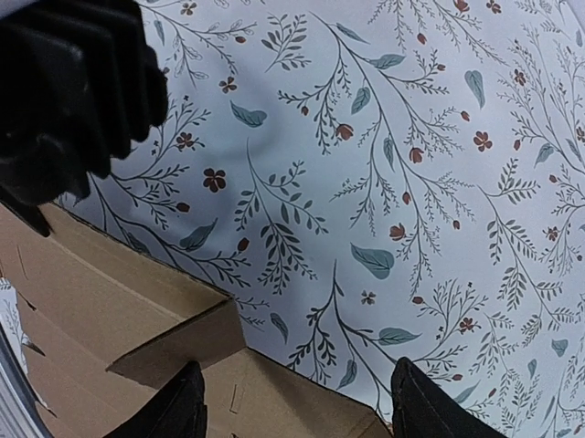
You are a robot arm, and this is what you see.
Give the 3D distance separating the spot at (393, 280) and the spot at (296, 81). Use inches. I get 6.1 inches.
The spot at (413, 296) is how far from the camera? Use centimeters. The spot at (413, 296) sits about 20.7 centimeters away.
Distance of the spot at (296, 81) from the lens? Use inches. Roughly 8.0 inches from the viewpoint.
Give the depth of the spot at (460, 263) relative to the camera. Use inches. About 8.1 inches from the camera.
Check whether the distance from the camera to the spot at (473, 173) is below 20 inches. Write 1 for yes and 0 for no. 1
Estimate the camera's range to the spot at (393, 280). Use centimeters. 20.7 centimeters, roughly.
